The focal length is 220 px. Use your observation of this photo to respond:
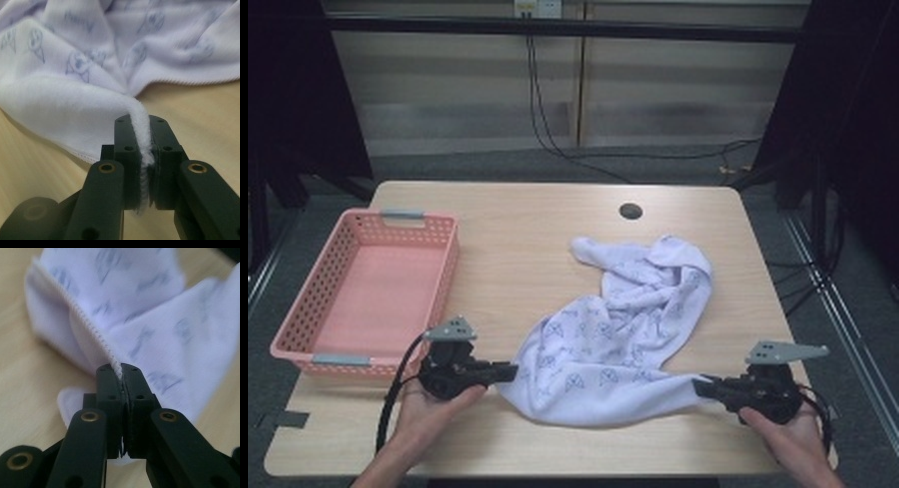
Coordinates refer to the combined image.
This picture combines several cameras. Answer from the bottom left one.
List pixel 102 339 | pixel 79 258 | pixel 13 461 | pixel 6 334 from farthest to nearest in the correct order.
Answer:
pixel 79 258 → pixel 6 334 → pixel 102 339 → pixel 13 461

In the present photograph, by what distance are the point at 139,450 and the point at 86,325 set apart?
0.08 metres

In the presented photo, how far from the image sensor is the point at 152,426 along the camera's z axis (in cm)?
7.0

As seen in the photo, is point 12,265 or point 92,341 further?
point 12,265

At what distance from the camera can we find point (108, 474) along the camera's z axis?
0.425 ft

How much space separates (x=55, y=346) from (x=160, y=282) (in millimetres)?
115

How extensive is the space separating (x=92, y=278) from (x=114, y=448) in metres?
0.15

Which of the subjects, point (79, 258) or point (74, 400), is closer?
point (74, 400)

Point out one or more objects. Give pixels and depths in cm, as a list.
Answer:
- cloth [143, 312]: 19.9 cm

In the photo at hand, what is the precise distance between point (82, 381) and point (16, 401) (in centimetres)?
4.7

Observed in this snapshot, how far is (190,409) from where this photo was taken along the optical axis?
0.601 feet

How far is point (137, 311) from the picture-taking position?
0.646 feet

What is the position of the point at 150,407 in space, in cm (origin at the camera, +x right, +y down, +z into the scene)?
(1.1, 1.4, 8.0)

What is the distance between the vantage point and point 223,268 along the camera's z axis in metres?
0.42

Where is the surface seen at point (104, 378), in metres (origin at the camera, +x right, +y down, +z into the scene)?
(-0.007, 0.005, 0.096)

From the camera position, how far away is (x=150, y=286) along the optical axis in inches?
7.88

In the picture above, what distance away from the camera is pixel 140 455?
80mm

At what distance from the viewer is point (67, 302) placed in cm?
14.4
